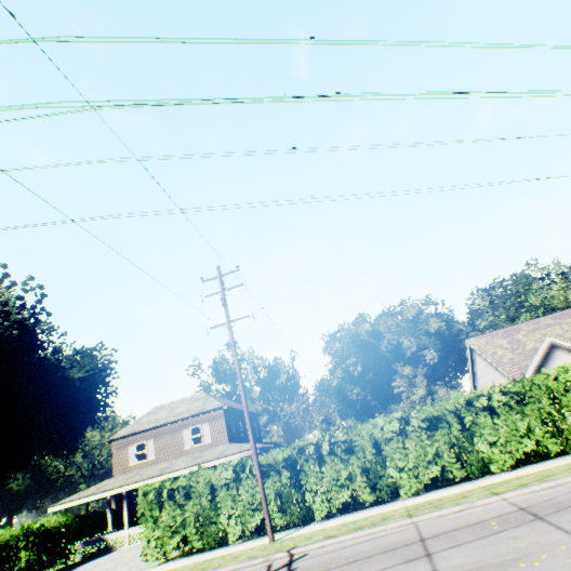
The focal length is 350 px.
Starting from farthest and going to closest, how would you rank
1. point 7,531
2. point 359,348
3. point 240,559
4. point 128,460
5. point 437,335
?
point 437,335, point 359,348, point 128,460, point 7,531, point 240,559

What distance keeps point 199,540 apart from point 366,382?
4920 centimetres

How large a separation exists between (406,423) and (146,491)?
12047 mm

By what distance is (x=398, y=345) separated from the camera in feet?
220

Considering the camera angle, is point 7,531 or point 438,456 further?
point 7,531

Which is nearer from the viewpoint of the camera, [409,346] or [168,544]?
[168,544]

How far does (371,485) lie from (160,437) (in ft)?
69.4

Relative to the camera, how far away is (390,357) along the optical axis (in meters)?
67.5

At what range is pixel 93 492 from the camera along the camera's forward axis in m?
25.2

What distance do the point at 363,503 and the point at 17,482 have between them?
3866 inches

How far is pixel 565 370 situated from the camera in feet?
45.2

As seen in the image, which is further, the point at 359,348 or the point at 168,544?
the point at 359,348

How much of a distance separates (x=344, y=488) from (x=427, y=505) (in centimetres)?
370

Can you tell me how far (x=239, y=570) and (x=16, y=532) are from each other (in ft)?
61.2

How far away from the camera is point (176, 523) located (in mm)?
14295

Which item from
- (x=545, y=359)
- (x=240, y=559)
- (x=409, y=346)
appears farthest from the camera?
(x=409, y=346)

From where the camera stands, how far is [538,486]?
9.69m

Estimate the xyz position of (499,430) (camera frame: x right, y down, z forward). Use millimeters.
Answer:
(8577, 5922, 13301)

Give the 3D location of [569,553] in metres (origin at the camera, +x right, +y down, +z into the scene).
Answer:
(4.89, 4.64, 5.54)

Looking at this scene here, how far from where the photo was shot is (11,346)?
42.0m

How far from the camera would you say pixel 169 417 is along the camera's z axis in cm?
2950

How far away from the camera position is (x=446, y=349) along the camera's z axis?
7088 cm

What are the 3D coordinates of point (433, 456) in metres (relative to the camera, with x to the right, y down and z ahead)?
(6.54, 7.67, 14.66)
